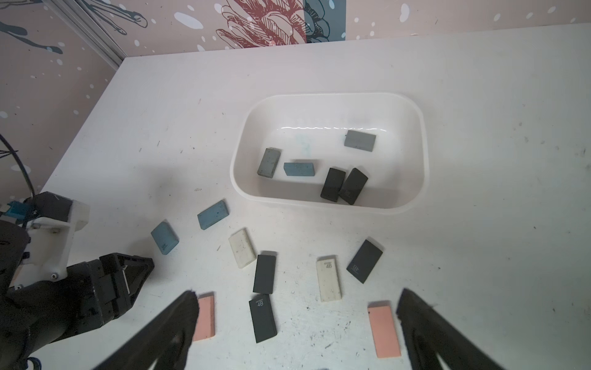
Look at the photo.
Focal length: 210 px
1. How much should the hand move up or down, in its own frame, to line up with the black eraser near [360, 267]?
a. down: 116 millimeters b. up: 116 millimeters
a. down: 116 millimeters
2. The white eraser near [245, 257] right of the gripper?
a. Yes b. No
b. No
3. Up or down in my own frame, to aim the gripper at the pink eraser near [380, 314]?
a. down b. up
a. down
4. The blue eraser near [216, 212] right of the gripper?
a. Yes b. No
b. No
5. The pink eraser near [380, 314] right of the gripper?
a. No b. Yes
b. Yes
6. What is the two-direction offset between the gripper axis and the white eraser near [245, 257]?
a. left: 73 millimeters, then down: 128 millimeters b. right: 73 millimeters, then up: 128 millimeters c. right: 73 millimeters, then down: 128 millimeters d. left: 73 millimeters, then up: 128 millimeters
a. left: 73 millimeters, then down: 128 millimeters
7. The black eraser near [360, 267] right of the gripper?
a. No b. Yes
b. Yes
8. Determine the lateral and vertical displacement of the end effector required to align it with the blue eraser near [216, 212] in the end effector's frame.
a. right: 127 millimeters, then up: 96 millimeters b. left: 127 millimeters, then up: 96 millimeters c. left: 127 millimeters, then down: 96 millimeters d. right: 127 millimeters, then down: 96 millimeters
c. left: 127 millimeters, then down: 96 millimeters
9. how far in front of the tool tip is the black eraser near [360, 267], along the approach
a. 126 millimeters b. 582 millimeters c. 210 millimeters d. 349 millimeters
a. 126 millimeters
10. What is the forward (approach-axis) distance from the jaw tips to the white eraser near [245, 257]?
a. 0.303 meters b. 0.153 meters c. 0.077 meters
b. 0.153 meters
